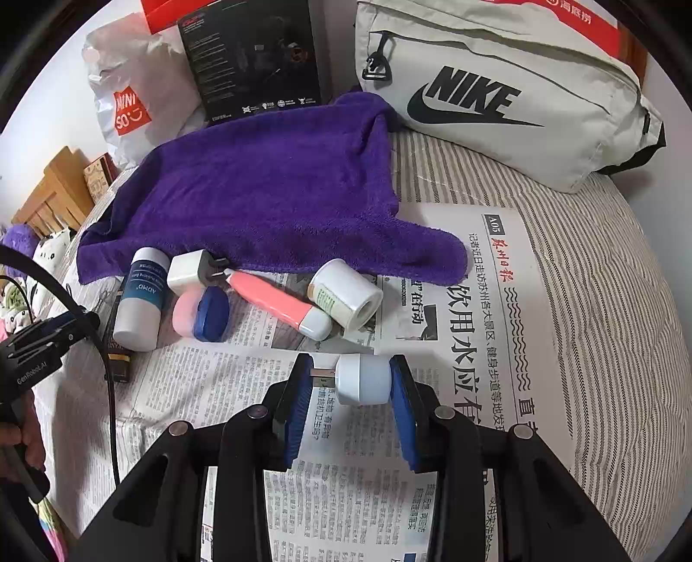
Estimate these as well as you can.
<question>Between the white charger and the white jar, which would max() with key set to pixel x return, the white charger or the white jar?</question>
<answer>the white jar</answer>
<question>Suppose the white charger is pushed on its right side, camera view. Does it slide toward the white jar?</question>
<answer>no</answer>
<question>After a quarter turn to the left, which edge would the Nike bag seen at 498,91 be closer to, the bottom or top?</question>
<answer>top</answer>
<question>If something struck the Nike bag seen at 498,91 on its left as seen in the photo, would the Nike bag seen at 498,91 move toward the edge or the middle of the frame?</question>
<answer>the edge</answer>
